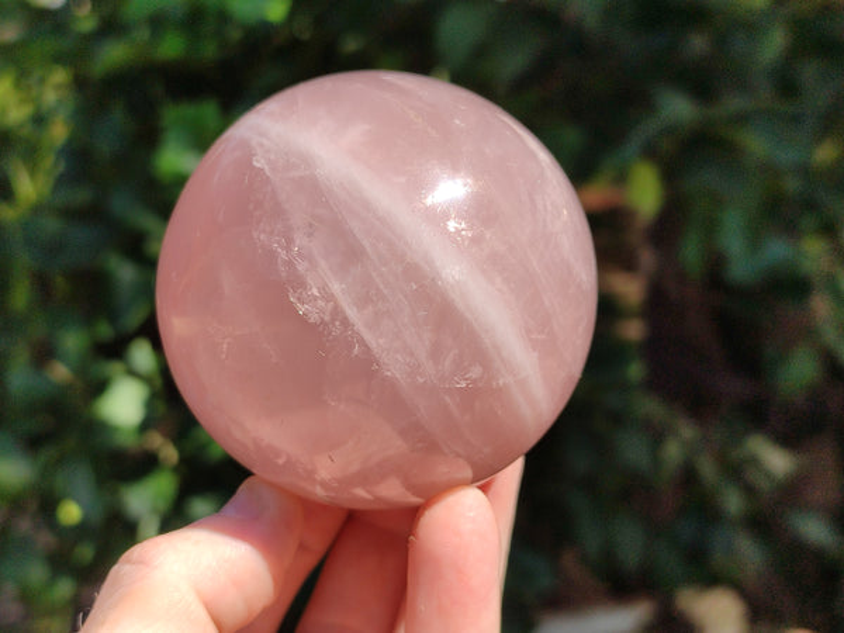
Depth reading at the pink crystal sphere @ column 377, row 287, in centimetres?

19.6

how wide the pink crystal sphere @ column 377, row 287 is, in centimetres?

7.1

